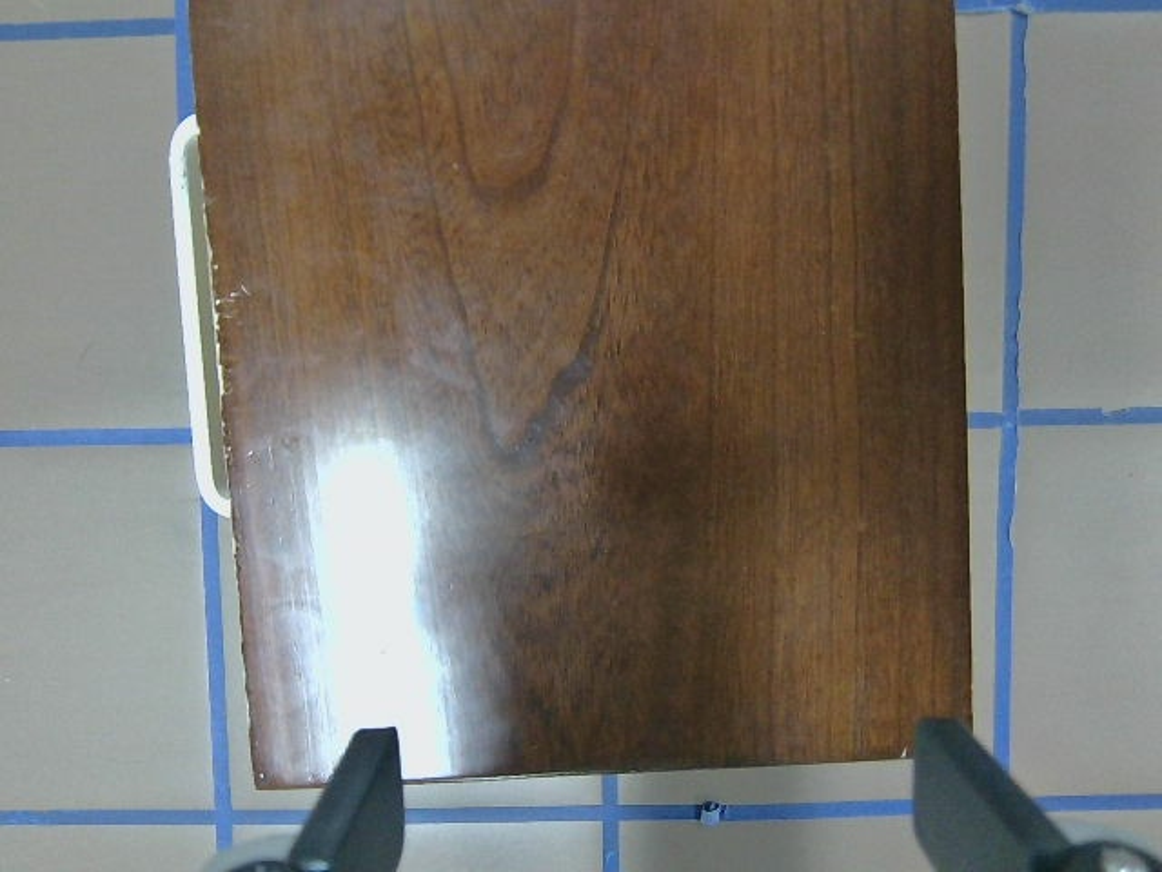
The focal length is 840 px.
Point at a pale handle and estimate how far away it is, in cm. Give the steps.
Location: (191, 307)
Opposite edges: (182, 121), (217, 512)
Apparent size = √((217 − 182)² + (512 − 121)²) = 393 px
True size ≈ 16.1 cm
Depth = focal length × true size / apparent size = 840 × 16.1 / 393 = 34.4 cm
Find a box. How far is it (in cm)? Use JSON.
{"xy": [710, 812], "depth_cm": 52.1}
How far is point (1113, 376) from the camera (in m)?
0.50
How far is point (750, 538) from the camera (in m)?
0.30
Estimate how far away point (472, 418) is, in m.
0.29
